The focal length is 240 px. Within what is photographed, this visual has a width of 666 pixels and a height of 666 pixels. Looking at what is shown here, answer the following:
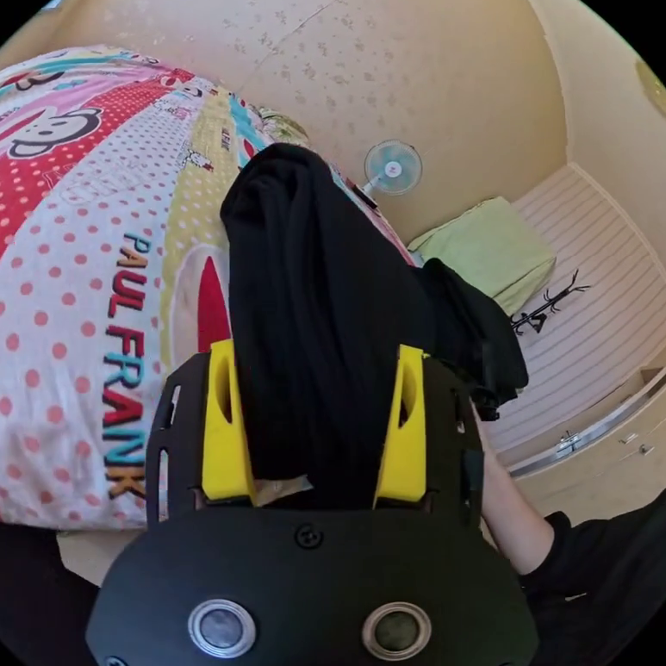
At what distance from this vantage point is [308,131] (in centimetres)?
121.0

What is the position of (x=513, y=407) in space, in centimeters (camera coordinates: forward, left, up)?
(189.7, -174.2, -67.3)

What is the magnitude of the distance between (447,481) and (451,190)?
2.40 metres

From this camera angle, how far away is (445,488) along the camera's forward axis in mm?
59

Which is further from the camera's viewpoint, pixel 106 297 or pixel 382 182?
pixel 382 182

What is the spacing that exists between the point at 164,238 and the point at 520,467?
198.0 cm

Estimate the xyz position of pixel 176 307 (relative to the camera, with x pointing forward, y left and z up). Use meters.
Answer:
(0.137, 0.101, 0.018)

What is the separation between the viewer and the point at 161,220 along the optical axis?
0.531 ft

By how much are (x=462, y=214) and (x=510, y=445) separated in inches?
89.16

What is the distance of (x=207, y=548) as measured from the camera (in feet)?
0.12

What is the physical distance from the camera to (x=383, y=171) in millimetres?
1326

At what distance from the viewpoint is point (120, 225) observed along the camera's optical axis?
0.13 m

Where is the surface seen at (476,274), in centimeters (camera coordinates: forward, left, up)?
(188.4, -124.5, 51.8)

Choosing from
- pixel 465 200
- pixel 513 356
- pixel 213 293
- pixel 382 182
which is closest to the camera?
pixel 213 293

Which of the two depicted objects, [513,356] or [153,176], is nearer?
[153,176]

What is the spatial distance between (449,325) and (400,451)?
0.46 metres

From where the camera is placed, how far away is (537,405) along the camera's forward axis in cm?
175.9

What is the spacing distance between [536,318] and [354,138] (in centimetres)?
202.4

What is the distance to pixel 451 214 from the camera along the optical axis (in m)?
2.05

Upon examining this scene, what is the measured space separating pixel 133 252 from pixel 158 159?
0.587 ft

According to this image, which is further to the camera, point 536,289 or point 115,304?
point 536,289

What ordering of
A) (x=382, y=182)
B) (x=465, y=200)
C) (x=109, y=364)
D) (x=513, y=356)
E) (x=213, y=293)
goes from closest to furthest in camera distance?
(x=109, y=364) < (x=213, y=293) < (x=513, y=356) < (x=382, y=182) < (x=465, y=200)

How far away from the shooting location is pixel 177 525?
4.0cm
